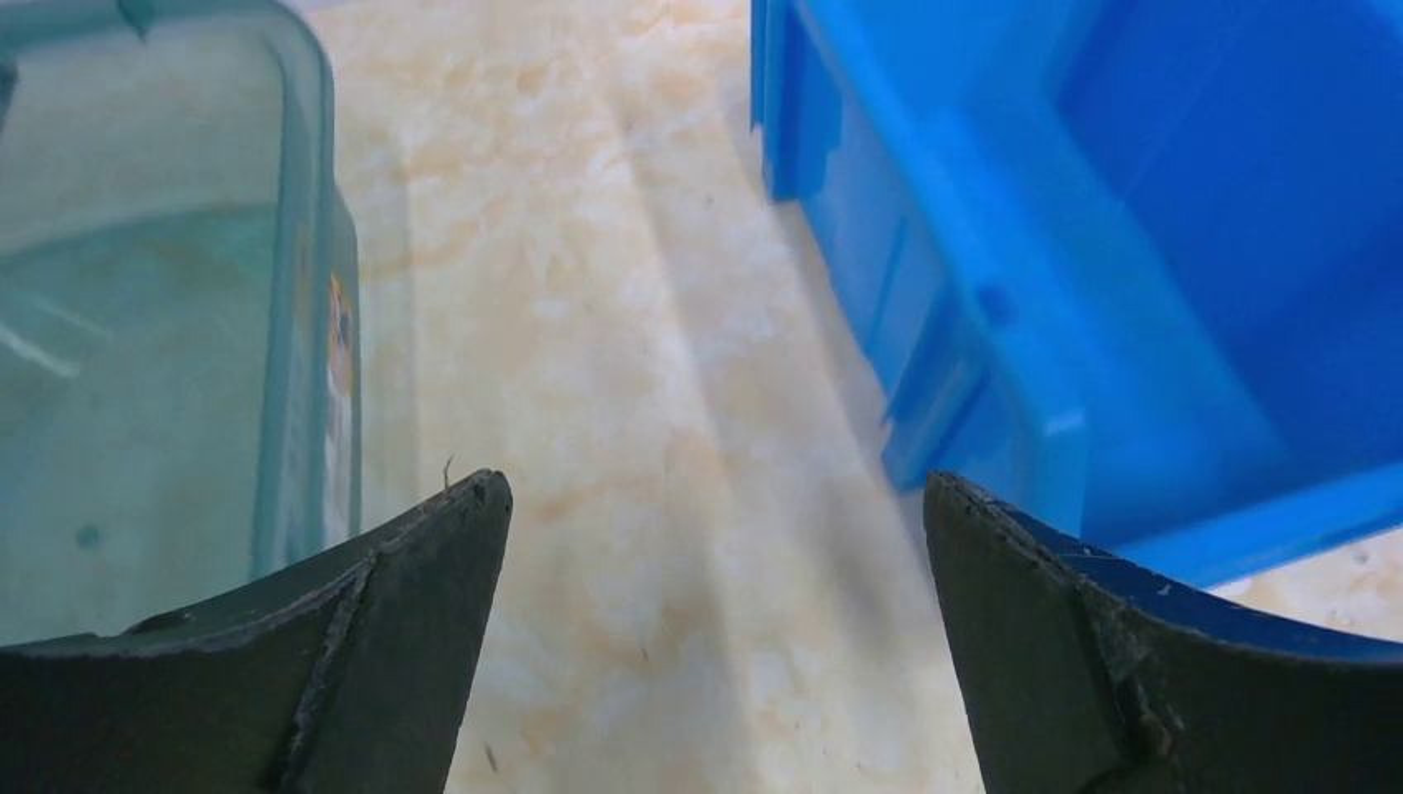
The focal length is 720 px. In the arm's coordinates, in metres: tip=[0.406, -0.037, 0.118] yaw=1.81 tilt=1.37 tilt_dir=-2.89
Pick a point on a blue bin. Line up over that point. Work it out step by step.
Blue bin: pixel (1094, 174)
Spot straight below the gripper: (737, 601)
Gap right in the picture ≈ 0.156 m
Gap up in the picture ≈ 0.174 m
Picture right, in the arm's axes = (cos(yaw), sin(yaw)) = (cos(1.81), sin(1.81)) = (-0.237, 0.972)
Picture up, in the arm's axes = (-sin(yaw), cos(yaw)) = (-0.972, -0.237)
Move = gap right × picture right + gap up × picture up = 0.156 × (-0.237, 0.972) + 0.174 × (-0.972, -0.237) = (-0.206, 0.110) m
Goal = tip + move = (0.406, -0.037) + (-0.206, 0.110) = (0.200, 0.073) m
Distance to move = √((-0.206)² + 0.110²) = 0.234 m
Lined up before the move (within 0.02 m)? 0.234 ≥ 0.02, so no
